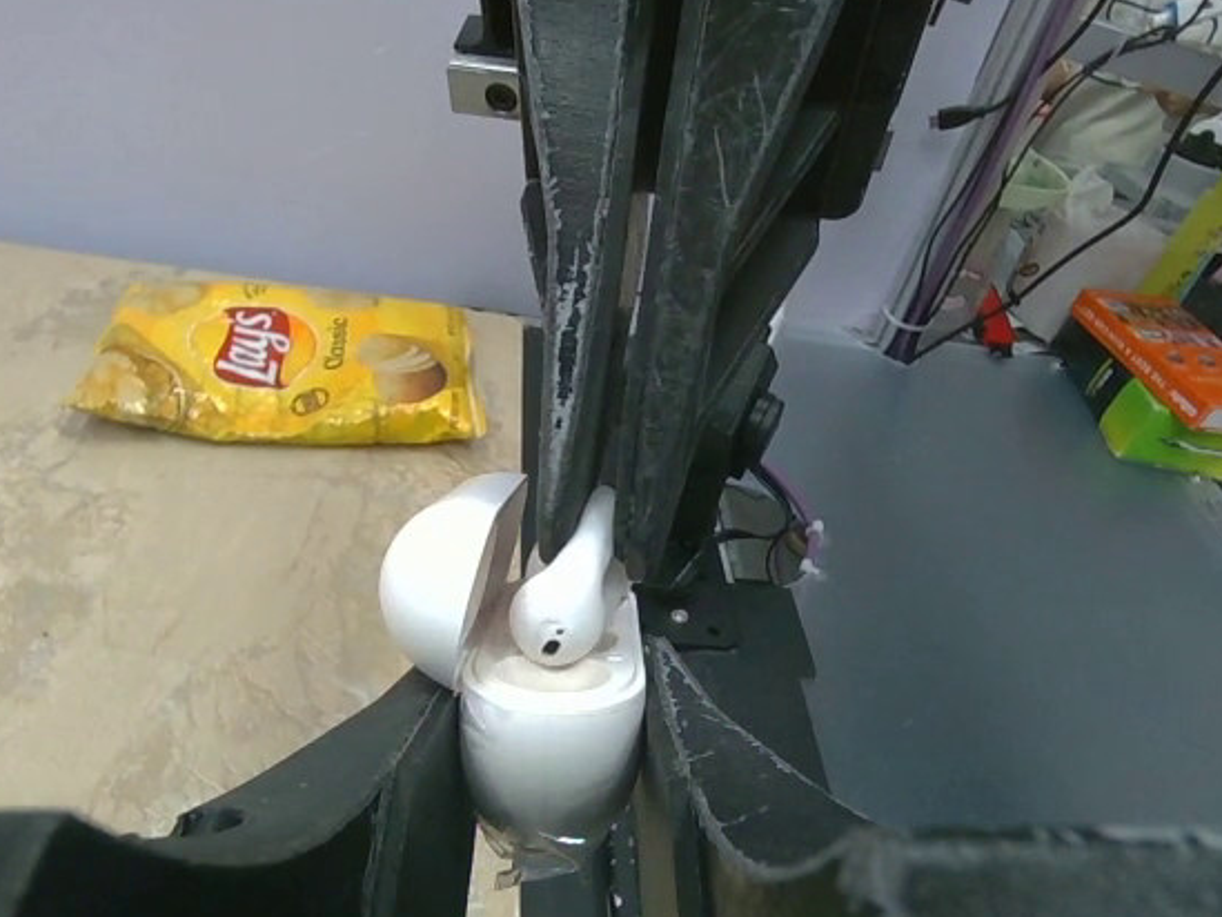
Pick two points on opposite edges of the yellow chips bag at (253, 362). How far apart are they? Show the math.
Physical size ~ 22.7 cm
Endpoints: (96, 355), (470, 372)
Size in pixels = sqrt((470 - 96)**2 + (372 - 355)**2) = 374 px
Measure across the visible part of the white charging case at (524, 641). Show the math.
Physical size ~ 4.7 cm
Endpoints: (452, 494), (612, 820)
Size in pixels = sqrt((612 - 452)**2 + (820 - 494)**2) = 363 px
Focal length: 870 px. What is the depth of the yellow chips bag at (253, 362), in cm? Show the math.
Distance from the camera = focal length * physical size / size in pixels = 870 * 22.7 / 374 = 52.8 cm
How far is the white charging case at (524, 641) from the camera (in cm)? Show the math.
Distance from the camera = focal length * physical size / size in pixels = 870 * 4.7 / 363 = 11.3 cm
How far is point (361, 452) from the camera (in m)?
0.548
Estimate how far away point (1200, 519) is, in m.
0.686
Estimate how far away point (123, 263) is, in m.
0.650
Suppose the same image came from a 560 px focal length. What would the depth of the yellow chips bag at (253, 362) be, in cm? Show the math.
Distance from the camera = focal length * physical size / size in pixels = 560 * 22.7 / 374 = 34.0 cm
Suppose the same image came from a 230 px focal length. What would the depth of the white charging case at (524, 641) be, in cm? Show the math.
Distance from the camera = focal length * physical size / size in pixels = 230 * 4.7 / 363 = 3.0 cm
